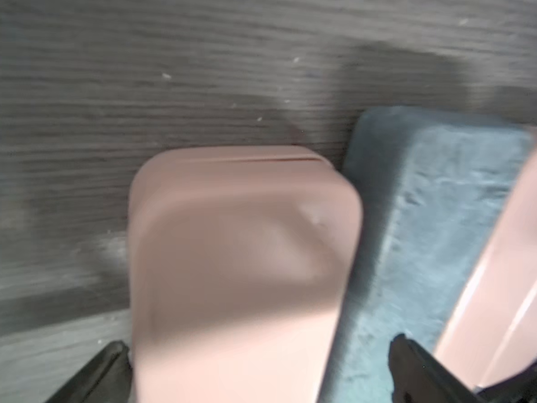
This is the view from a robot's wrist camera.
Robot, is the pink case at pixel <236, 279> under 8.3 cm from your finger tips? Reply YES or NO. YES
